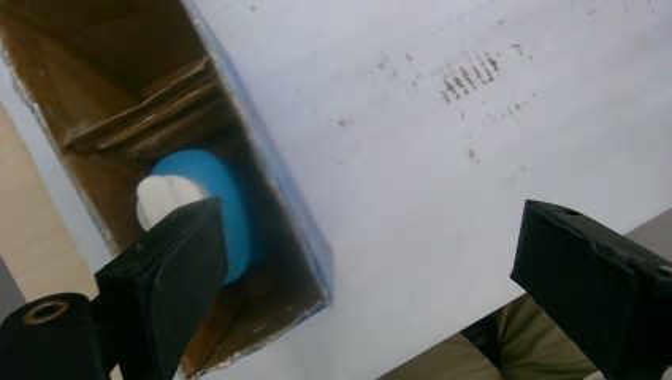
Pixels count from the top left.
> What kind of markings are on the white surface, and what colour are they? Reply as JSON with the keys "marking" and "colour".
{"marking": "scattered smudges and a patch of short parallel streaks", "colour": "brown"}
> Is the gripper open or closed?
Open, jaws wide apart
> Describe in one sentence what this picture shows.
A gripper with two black jaws is held over a white surface beside an open cardboard box containing a blue bottle-like object with a white top, with part of a person's khaki clothing visible at the bottom.
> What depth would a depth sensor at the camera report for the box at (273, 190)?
19.7cm
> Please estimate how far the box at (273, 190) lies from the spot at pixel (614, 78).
41.5cm
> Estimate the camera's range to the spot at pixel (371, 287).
36.7cm
